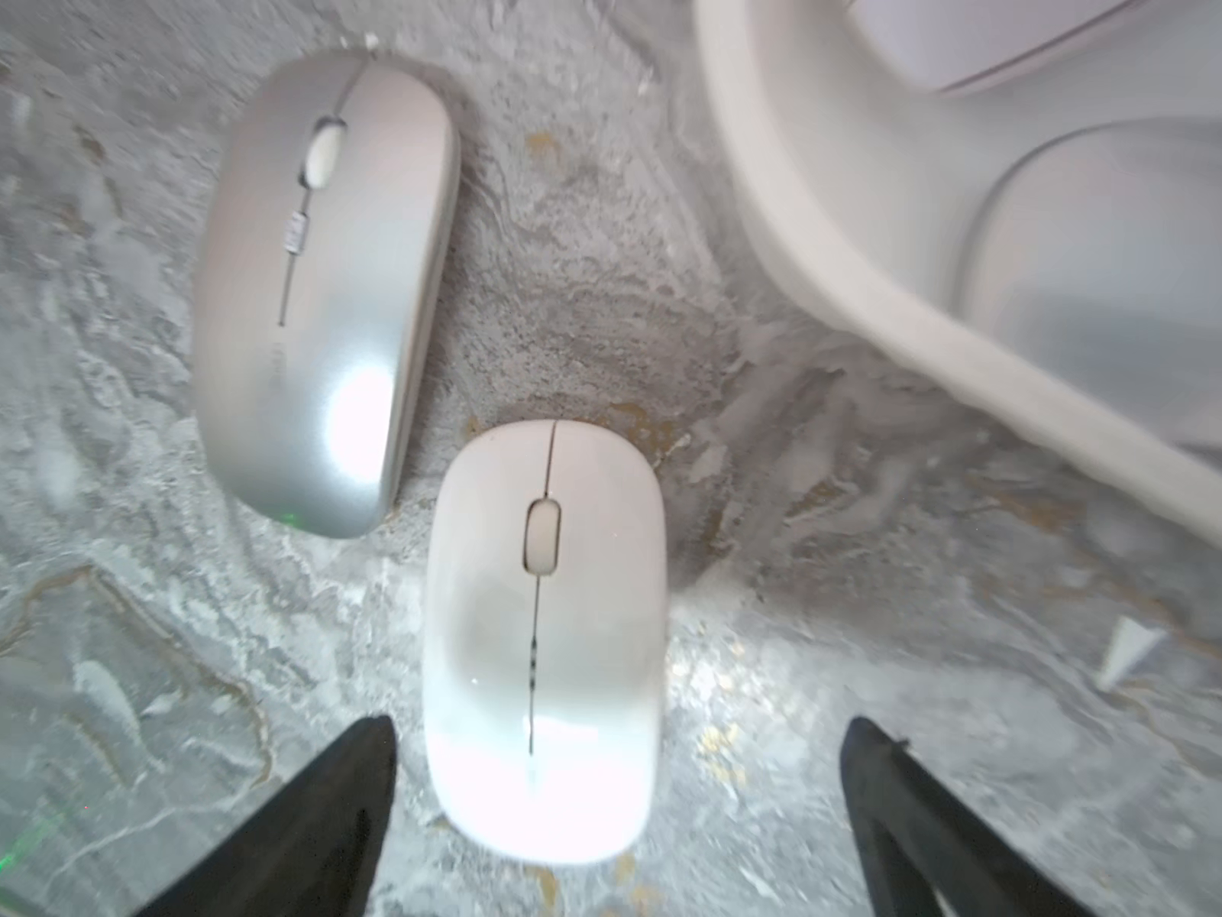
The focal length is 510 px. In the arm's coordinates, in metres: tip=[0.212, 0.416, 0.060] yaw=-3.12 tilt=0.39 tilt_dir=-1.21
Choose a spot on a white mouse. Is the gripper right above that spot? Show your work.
White mouse: pixel (547, 552)
Where the gripper would land: (631, 691)
Error right in the image ≈ -0.018 m
Error up in the image ≈ 0.028 m
Image right, in the arm's axes = (cos(yaw), sin(yaw)) = (cos(-3.12), sin(-3.12)) = (-1.000, -0.022)
Image up, in the arm's axes = (-sin(yaw), cos(yaw)) = (0.022, -1.000)
Move = error right · image right + error up · image up = -0.018 · (-1.000, -0.022) + 0.028 · (0.022, -1.000) = (0.019, -0.028) m
Goal = tip + move = (0.212, 0.416) + (0.019, -0.028) = (0.231, 0.388) m
Length of the move = √(0.019² + (-0.028)²) = 0.034 m
Lined up (within 0.02 m)? 0.034 ≥ 0.02, so no
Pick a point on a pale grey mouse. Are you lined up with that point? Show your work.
Pale grey mouse: pixel (338, 176)
Where the gripper would land: (631, 691)
Error right in the image ≈ -0.065 m
Error up in the image ≈ 0.104 m
Image right, in the arm's axes = (cos(yaw), sin(yaw)) = (cos(-3.12), sin(-3.12)) = (-1.000, -0.022)
Image up, in the arm's axes = (-sin(yaw), cos(yaw)) = (0.022, -1.000)
Move = error right · image right + error up · image up = -0.065 · (-1.000, -0.022) + 0.104 · (0.022, -1.000) = (0.067, -0.103) m
Goal = tip + move = (0.212, 0.416) + (0.067, -0.103) = (0.279, 0.313) m
Length of the move = √(0.067² + (-0.103)²) = 0.123 m
Lined up (within 0.02 m)? 0.123 ≥ 0.02, so no
